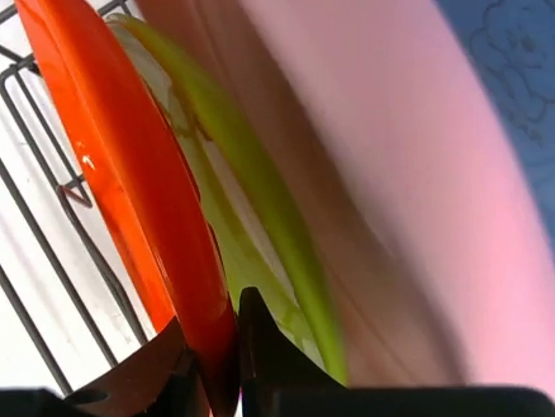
Input: Is the point at (491, 407) nearer the camera than the point at (5, 383), or is it the reverse?
Output: the point at (491, 407)
Input: How far is the point at (28, 114) from me, looking through this camera in inches?
Output: 9.9 in
Input: How far is the point at (28, 114) to the point at (5, 340) in inches?
Output: 4.7 in
Input: The point at (218, 347) to the point at (5, 383), how far in inches?
Output: 8.4 in
Input: Estimate the true distance between the point at (170, 351) and the point at (161, 152). Measure in inches.
Output: 1.5 in
Input: Answer this for the image: the point at (5, 340) closer to the camera than the point at (161, 152)?
Output: no
Input: please estimate depth for the point at (170, 351)
Measure in inches.
Output: 3.7 in
